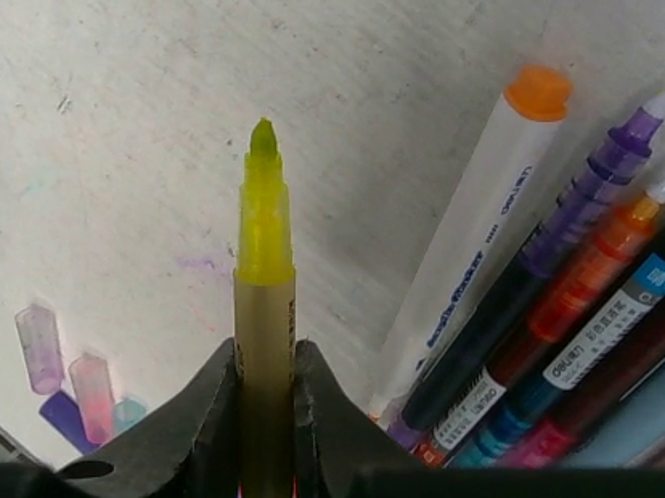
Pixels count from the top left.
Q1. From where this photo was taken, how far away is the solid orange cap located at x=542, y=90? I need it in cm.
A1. Approximately 11.9 cm.

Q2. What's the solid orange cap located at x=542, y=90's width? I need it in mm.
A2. Approximately 11 mm.

